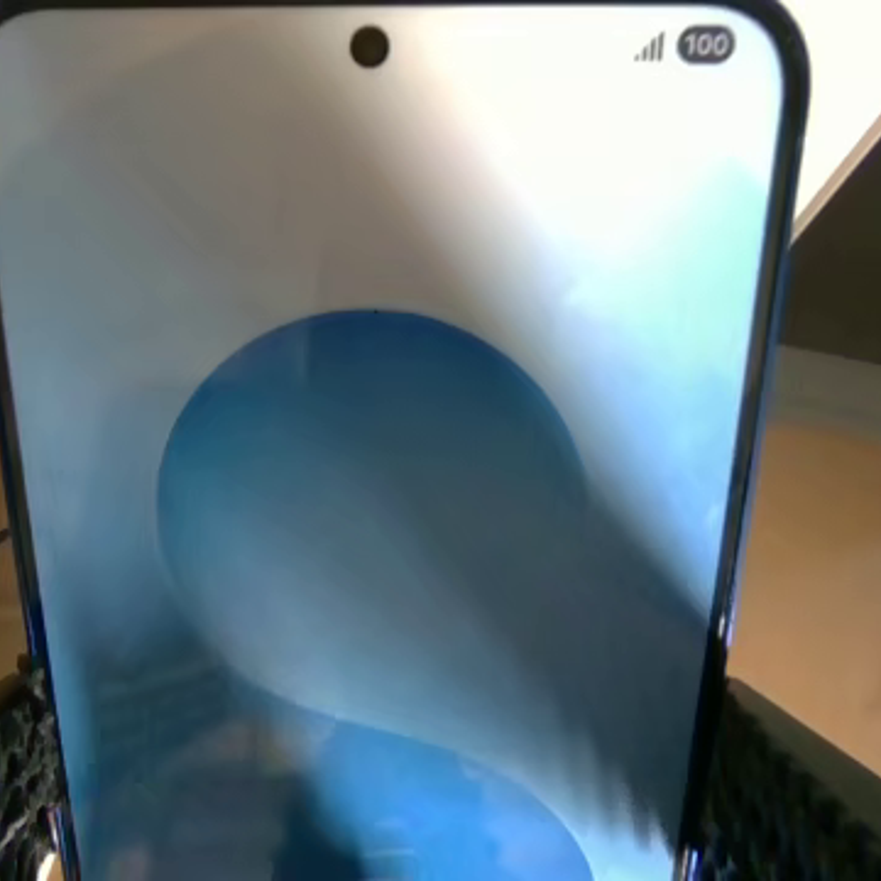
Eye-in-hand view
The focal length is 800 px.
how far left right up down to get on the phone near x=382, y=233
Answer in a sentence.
Go 0.001 m right and 0.057 m up.
